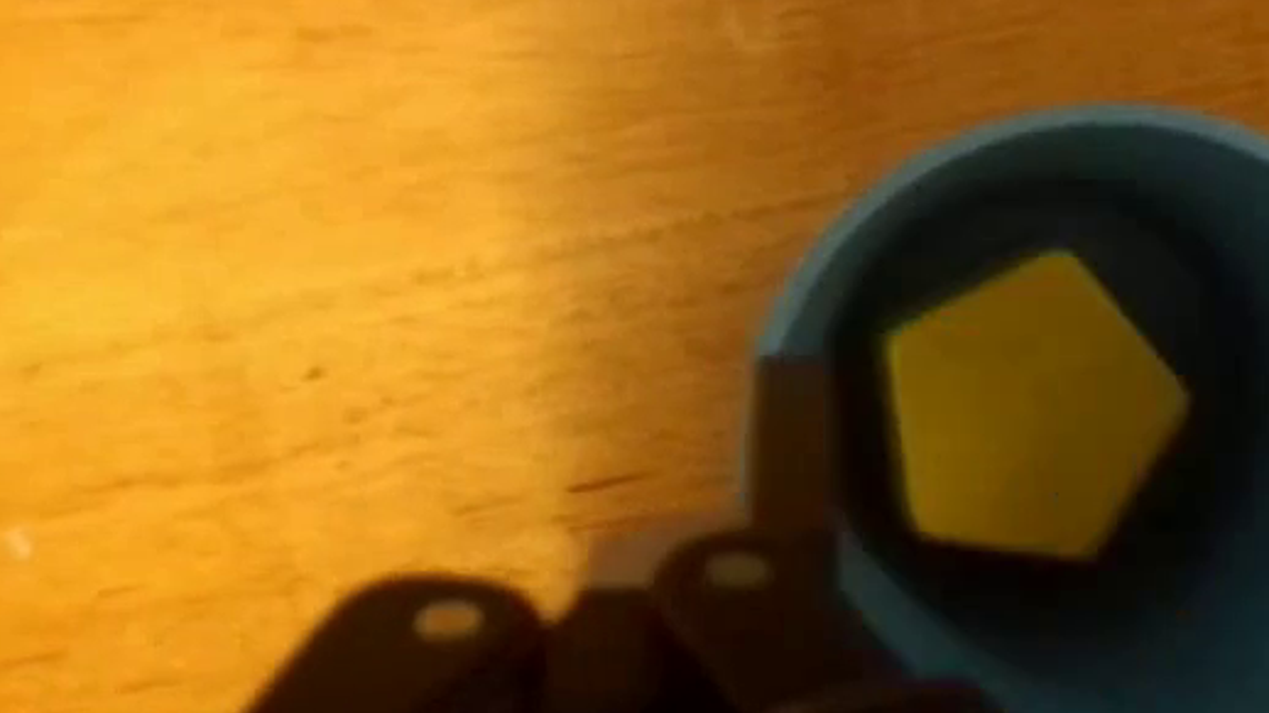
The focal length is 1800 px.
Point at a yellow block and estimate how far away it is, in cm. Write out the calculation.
Position in the image: (1030, 410)
Edge pixels: (925, 309), (1108, 530)
Size in pixels = sqrt((1108 - 925)^2 + (530 - 309)^2) = 287 px
Real size ≈ 3.9 cm
Depth = focal length * real size / size in pixels = 1800 * 3.9 / 287 = 24.5 cm
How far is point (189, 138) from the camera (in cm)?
29.0
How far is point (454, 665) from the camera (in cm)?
10.9
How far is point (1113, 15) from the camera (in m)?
0.282
